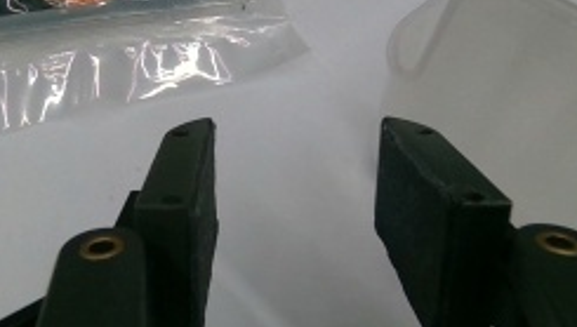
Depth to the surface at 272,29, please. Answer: 21.2 centimetres
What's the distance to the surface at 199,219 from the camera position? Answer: 7.5 centimetres
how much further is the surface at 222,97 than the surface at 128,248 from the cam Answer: 12.2 centimetres
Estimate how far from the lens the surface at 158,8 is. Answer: 20.6 centimetres
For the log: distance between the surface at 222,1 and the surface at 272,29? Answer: 2.8 centimetres
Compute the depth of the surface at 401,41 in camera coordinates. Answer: 21.5 centimetres
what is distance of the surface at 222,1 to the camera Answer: 22.0 centimetres
